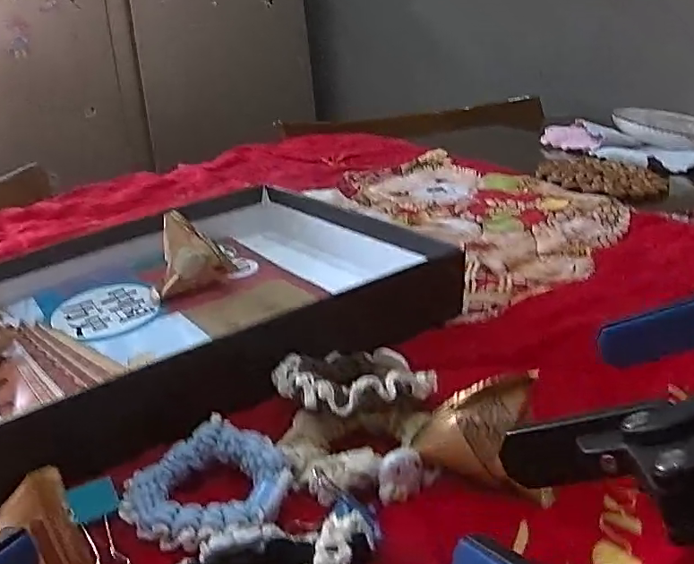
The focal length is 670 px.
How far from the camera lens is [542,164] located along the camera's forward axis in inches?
29.89

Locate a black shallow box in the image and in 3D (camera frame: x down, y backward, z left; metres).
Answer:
(439, 277), at (-0.003, -0.370, -0.051)

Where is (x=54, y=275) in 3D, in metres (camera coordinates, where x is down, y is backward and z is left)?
(-0.009, -0.439, 0.205)

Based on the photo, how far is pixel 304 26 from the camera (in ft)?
5.529

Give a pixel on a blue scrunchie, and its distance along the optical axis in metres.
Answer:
(206, 478), 0.259 metres

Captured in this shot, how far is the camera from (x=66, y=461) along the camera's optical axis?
0.838 ft

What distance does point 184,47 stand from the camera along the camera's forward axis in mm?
1528

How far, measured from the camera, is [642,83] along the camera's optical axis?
1025mm

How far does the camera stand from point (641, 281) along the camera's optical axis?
43.0 cm

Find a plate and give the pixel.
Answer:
(676, 124)

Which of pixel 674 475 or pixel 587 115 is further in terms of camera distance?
pixel 587 115

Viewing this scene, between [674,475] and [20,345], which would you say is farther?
[20,345]

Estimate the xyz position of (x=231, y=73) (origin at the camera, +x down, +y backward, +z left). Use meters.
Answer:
(-0.531, -1.612, 0.276)

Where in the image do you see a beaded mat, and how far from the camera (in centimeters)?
[604,174], 71.9 centimeters

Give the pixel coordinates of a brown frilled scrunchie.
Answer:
[349,380]

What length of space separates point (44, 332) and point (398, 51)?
4.348ft

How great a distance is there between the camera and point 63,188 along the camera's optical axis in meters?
1.456

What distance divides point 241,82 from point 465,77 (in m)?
0.577

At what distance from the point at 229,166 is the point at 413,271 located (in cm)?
44.7

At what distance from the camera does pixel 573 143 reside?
33.50 inches

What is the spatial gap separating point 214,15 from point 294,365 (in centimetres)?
146.0

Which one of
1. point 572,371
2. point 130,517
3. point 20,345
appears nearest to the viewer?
point 130,517
